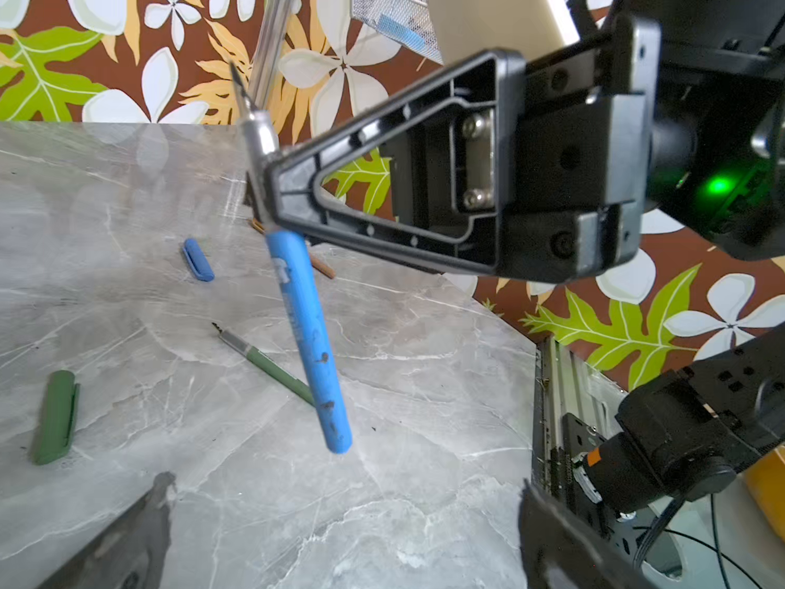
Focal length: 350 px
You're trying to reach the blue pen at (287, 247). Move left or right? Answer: left
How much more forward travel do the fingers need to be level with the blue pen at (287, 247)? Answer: approximately 1.6 inches
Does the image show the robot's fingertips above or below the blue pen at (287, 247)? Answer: below
